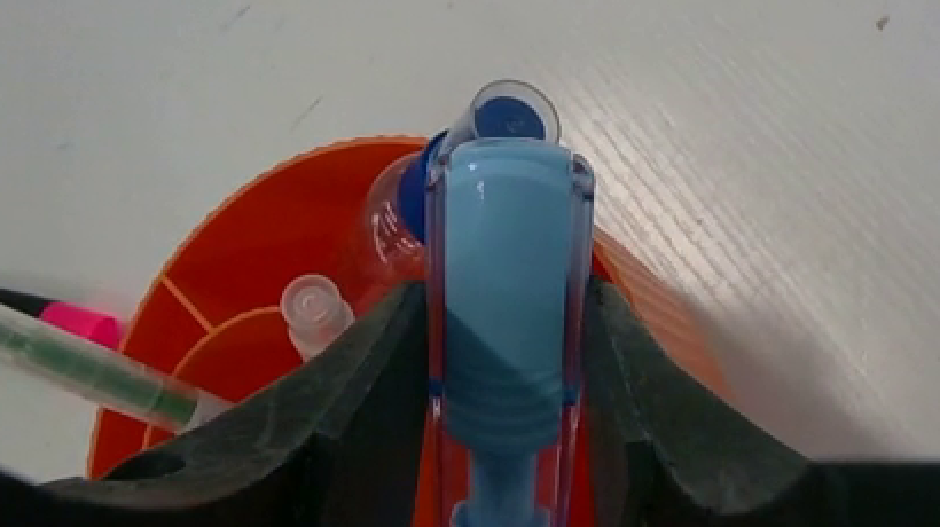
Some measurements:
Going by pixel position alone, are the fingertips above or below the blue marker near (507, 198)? Below
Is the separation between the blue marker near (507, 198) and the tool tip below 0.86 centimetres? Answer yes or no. No
